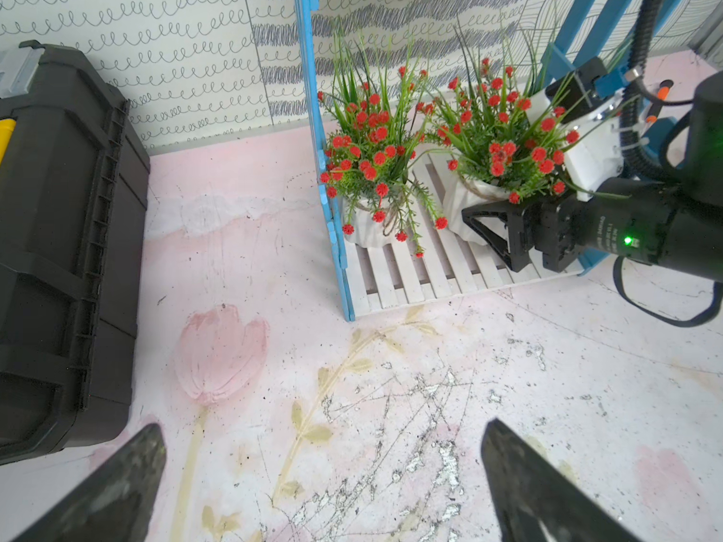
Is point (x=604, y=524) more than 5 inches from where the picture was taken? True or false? false
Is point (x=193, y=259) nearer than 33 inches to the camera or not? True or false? true
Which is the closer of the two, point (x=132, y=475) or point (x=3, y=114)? point (x=132, y=475)
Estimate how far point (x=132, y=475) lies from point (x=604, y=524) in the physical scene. roughly 4.0 inches
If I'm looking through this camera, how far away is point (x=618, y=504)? roughly 12.5 inches
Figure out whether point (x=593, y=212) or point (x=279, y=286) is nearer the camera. point (x=593, y=212)
